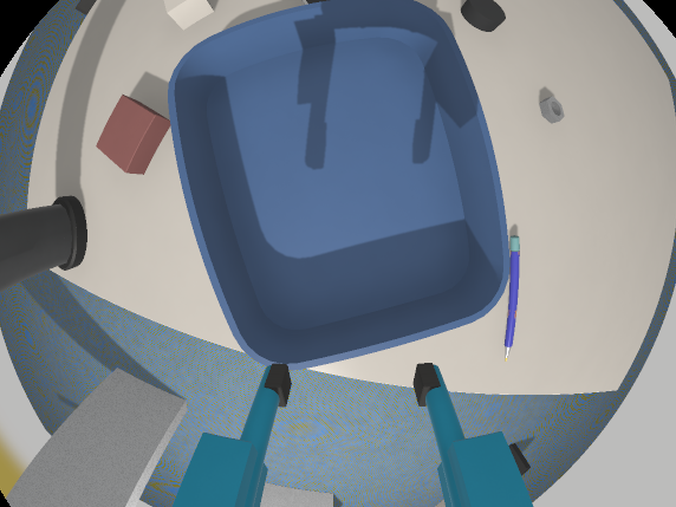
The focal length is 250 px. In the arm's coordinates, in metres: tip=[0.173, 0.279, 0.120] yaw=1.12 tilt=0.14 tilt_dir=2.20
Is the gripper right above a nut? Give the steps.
Nut: at (547, 110)
Where the gripper would land: (344, 305)
Offset right in the picture ≈ 0.207 m
Offset up in the picture ≈ 0.201 m
Picture right, in the arm's axes = (cos(yaw), sin(yaw)) = (cos(1.12), sin(1.12)) = (0.436, 0.900)
Picture up, in the arm's axes = (-sin(yaw), cos(yaw)) = (-0.900, 0.436)
Move = offset right × picture right + offset up × picture up = 0.207 × (0.436, 0.900) + 0.201 × (-0.900, 0.436) = (-0.091, 0.274) m
Target = tip + move = (0.173, 0.279) + (-0.091, 0.274) = (0.082, 0.553) m
Length of the move = √((-0.091)² + 0.274²) = 0.289 m
Lined up (within 0.02 m)? 0.289 ≥ 0.02, so no
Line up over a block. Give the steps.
Block: at (132, 135)
Where the gripper would land: (344, 305)
Offset right in the picture ≈ -0.180 m
Offset up in the picture ≈ 0.162 m
Picture right, in the arm's axes = (cos(yaw), sin(yaw)) = (cos(1.12), sin(1.12)) = (0.436, 0.900)
Picture up, in the arm's axes = (-sin(yaw), cos(yaw)) = (-0.900, 0.436)
Move = offset right × picture right + offset up × picture up = -0.180 × (0.436, 0.900) + 0.162 × (-0.900, 0.436) = (-0.224, -0.091) m
Target = tip + move = (0.173, 0.279) + (-0.224, -0.091) = (-0.051, 0.188) m
Length of the move = √((-0.224)² + (-0.091)²) = 0.242 m
Lined up already (within 0.02 m)? 0.242 ≥ 0.02, so no
